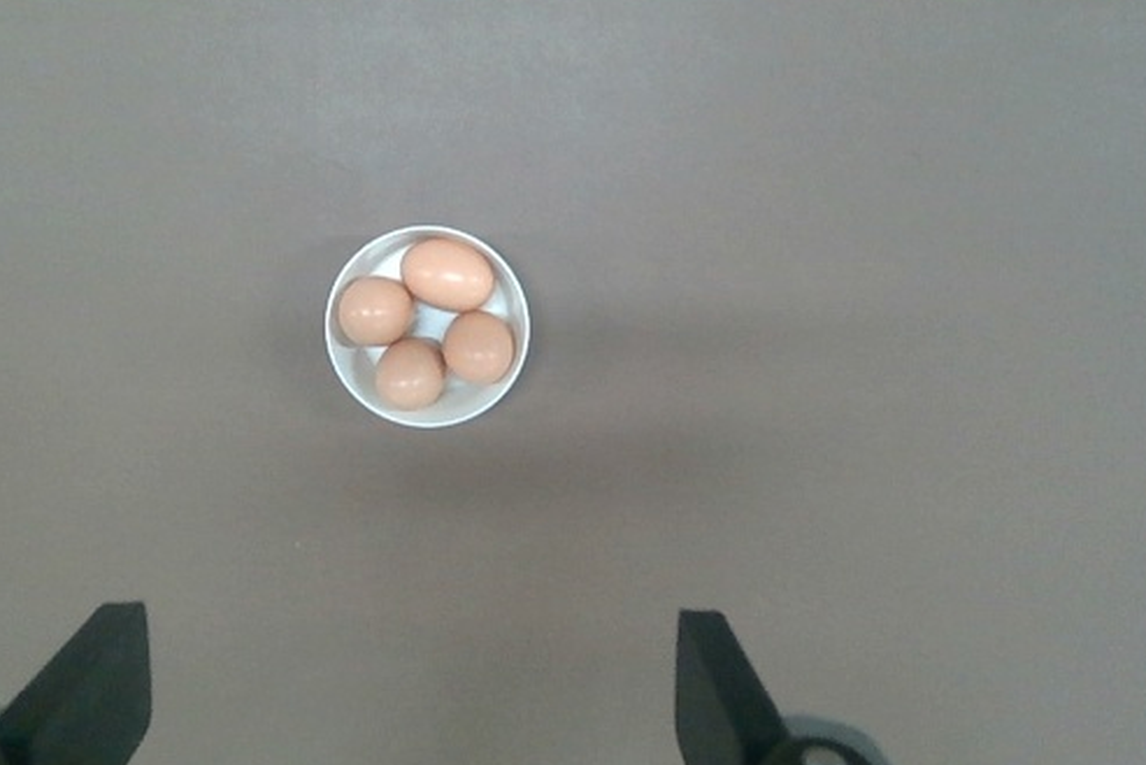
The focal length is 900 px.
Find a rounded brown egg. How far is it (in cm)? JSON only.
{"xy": [477, 340], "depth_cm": 52.8}
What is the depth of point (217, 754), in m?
0.622
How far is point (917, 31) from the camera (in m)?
0.543
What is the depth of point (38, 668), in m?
0.614
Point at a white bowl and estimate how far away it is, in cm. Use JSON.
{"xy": [377, 259], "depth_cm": 54.8}
